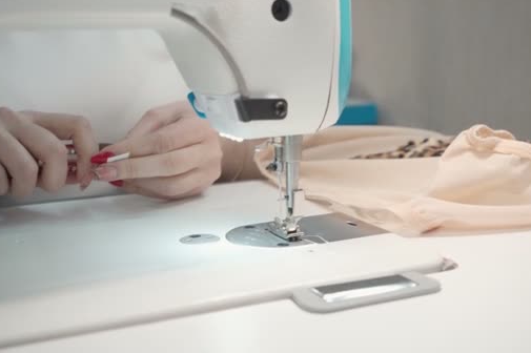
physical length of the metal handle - 9.5 centimeters
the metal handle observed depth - 63.4 centimeters
